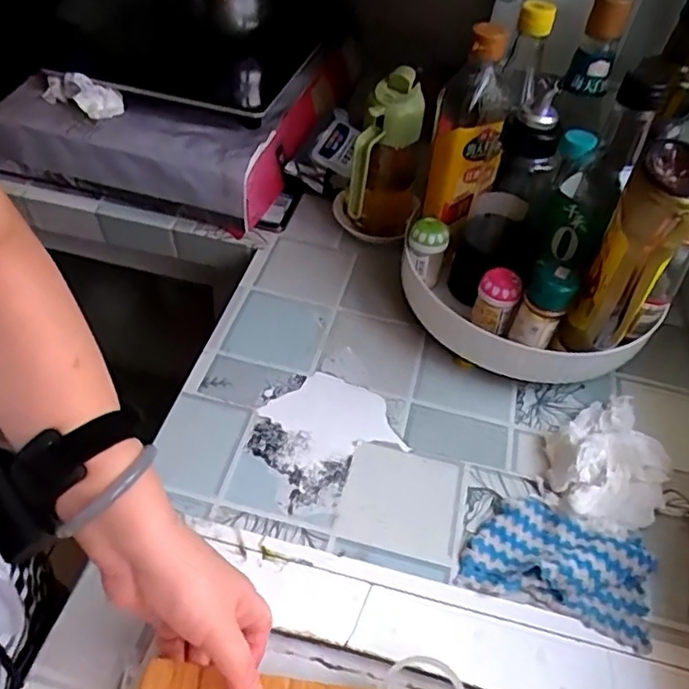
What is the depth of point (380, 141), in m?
0.63
